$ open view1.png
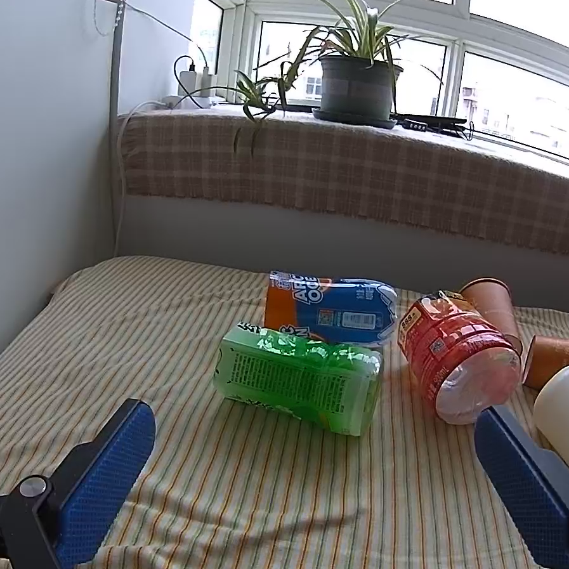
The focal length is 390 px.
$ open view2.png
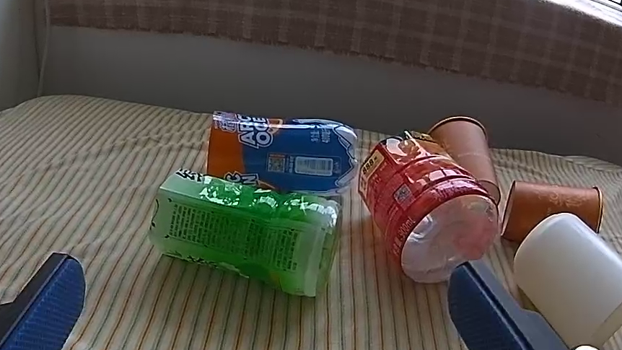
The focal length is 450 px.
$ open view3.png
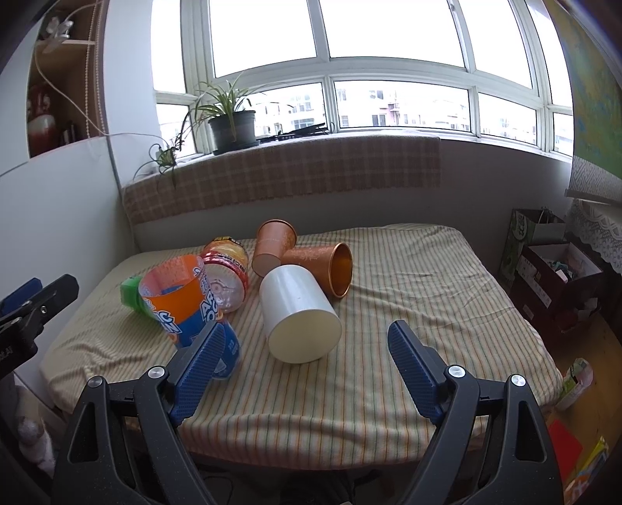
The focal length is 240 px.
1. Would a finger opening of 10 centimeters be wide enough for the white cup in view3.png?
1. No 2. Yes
2
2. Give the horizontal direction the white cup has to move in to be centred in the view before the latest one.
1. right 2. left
2
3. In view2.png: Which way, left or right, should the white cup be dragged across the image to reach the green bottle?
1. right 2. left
2
